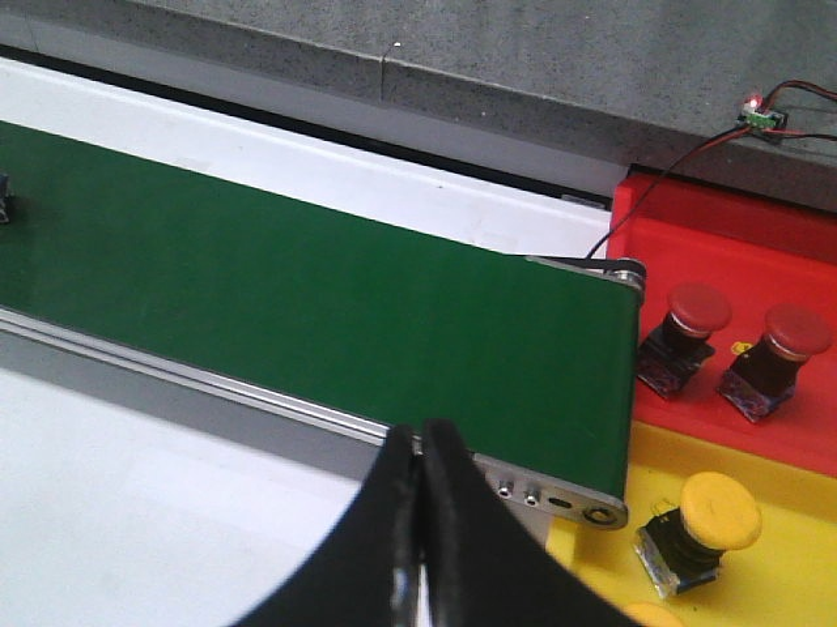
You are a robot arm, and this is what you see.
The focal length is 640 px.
- Tell me if the yellow button at (722,515) is wider than 0.02 m.
= yes
- So which is further, the yellow button at (722,515) or the yellow tray at (777,581)?
= yellow tray
- Can you tell how far the red tray at (768,254) is from the camera? In meters, please. Leave out the unit.
= 0.542
